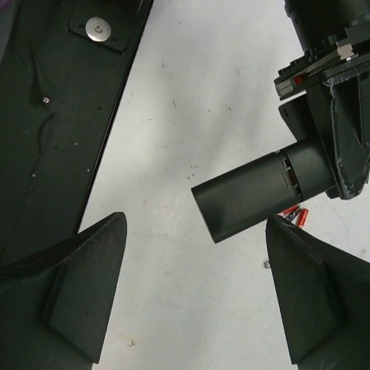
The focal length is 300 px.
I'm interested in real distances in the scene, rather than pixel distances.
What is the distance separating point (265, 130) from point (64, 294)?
399mm

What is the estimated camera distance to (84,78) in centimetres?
37.7

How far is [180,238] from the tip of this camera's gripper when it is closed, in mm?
268

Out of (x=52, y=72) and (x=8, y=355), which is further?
(x=52, y=72)

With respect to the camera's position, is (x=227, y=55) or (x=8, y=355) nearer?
(x=8, y=355)

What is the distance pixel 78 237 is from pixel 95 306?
0.025 m

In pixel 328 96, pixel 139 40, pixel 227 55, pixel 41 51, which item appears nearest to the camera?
pixel 328 96

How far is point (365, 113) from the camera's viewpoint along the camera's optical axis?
0.616 ft

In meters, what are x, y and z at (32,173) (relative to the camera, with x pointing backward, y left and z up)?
(-0.365, 0.179, 0.013)

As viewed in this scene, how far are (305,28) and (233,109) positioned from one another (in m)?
0.227

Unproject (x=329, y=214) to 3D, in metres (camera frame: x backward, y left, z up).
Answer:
(-0.470, -0.230, -0.047)

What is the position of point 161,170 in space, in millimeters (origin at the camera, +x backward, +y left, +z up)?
(-403, 30, 20)

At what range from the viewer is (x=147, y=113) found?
397mm

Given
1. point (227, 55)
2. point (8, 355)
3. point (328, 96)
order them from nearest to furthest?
point (8, 355), point (328, 96), point (227, 55)

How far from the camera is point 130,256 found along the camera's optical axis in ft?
1.300

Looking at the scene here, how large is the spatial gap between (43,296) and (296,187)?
166 mm

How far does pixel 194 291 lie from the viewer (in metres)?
0.418

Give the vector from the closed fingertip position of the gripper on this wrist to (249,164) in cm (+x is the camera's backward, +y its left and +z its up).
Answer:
(-5.0, -3.8, 3.2)

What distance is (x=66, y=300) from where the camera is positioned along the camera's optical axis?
8.7cm

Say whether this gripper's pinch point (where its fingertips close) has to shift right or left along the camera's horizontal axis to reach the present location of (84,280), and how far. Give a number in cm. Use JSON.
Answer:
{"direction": "left", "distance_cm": 3.8}

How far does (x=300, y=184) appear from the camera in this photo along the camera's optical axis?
0.196 metres

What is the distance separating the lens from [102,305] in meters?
0.117

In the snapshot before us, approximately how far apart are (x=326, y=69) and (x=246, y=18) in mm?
303

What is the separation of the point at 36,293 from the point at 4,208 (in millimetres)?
336

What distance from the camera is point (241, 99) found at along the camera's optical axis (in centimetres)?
42.9

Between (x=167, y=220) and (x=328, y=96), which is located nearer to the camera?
(x=328, y=96)

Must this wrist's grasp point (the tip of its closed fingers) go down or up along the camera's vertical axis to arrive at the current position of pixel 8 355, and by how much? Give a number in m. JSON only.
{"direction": "down", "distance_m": 0.018}
